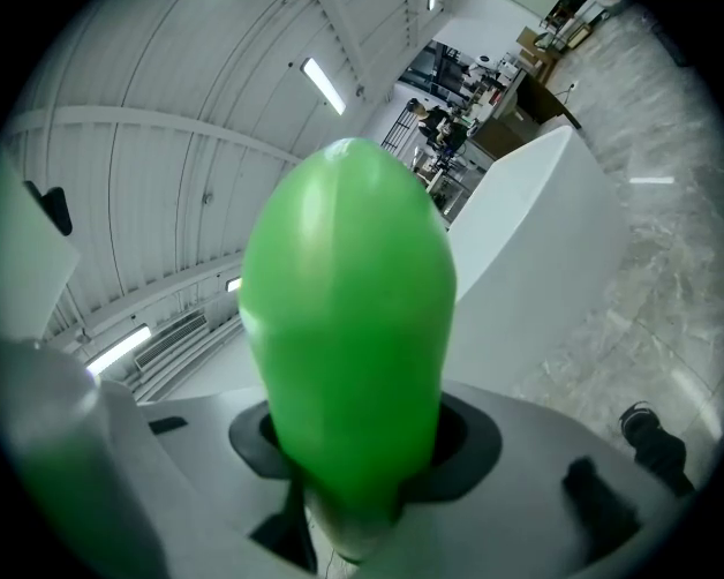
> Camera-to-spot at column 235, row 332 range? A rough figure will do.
3.1 m.
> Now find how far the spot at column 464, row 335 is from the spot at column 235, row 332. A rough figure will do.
3.9 m.
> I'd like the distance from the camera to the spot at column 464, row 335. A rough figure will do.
0.6 m.
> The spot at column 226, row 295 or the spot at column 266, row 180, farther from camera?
The spot at column 226, row 295.
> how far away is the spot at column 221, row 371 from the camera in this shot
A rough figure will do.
2.4 m.
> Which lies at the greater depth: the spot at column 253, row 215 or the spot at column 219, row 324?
The spot at column 219, row 324.
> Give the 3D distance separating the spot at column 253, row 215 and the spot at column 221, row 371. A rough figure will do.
2.7 m.
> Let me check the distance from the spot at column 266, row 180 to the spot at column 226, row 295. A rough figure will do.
2.2 m.
